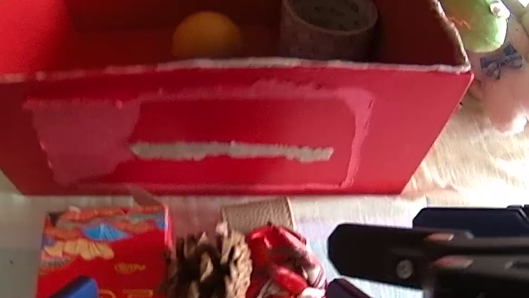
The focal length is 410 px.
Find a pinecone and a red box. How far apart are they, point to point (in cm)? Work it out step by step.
Pinecone: at (208, 268), depth ≈ 19.8 cm
Red box: at (65, 82), depth ≈ 18.5 cm
Gap across the image ≈ 11.4 cm
Depth gap = 19.8 - 18.5 = 1.3 cm
Straight-line distance = √(gap across the image² + depth gap²) = √(11.4² + 1.3²) = 11.5 cm
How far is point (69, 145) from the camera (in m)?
0.233
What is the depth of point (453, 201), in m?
0.274
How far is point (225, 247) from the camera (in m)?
0.202
